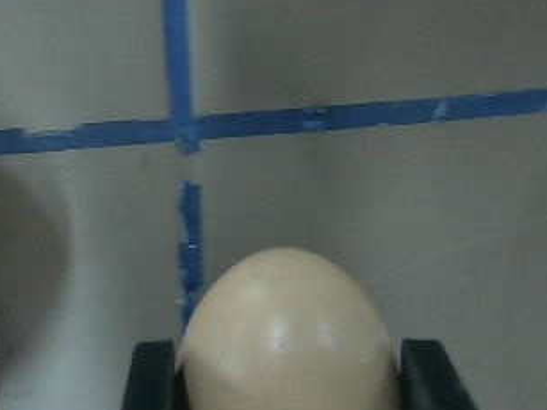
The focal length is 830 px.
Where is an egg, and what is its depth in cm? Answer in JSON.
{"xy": [291, 378], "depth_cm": 14.3}
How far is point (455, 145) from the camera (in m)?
0.340
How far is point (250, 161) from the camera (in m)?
0.335
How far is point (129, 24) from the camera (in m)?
0.325
